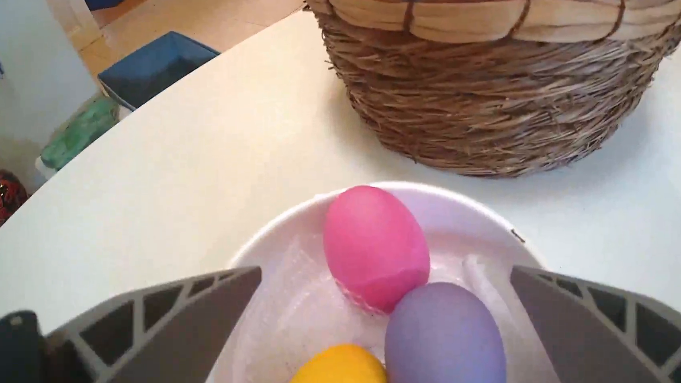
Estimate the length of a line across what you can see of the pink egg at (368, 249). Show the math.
Real span ≈ 3.9 cm
Opposite edges: (334, 278), (412, 214)
Span in pixels = √((412 − 334)² + (278 − 214)²) = 101 px
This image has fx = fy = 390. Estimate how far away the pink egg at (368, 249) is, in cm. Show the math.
Distance from the camera = focal length × real span / span in pixels = 390 × 3.9 / 101 = 15.1 cm
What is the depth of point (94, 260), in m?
0.218
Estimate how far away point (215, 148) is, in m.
0.274
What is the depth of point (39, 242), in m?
0.229
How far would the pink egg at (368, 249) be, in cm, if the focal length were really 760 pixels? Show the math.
Distance from the camera = focal length × real span / span in pixels = 760 × 3.9 / 101 = 29.3 cm
